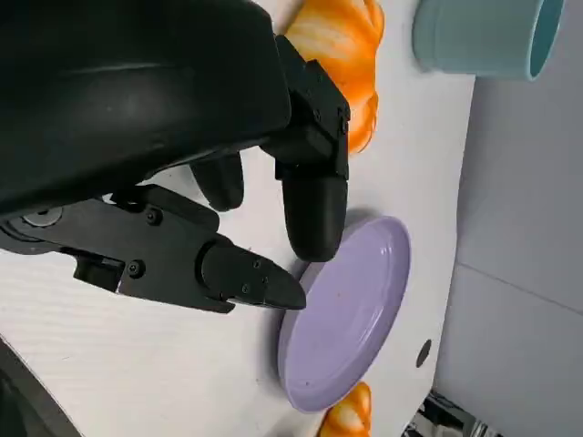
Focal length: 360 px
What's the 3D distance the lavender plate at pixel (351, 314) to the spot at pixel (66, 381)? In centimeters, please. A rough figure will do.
26cm

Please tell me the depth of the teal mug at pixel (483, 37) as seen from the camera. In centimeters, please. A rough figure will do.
26cm

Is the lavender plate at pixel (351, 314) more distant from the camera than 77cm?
No

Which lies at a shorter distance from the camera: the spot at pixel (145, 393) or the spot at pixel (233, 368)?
The spot at pixel (145, 393)

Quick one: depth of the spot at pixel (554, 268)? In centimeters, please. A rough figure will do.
49cm

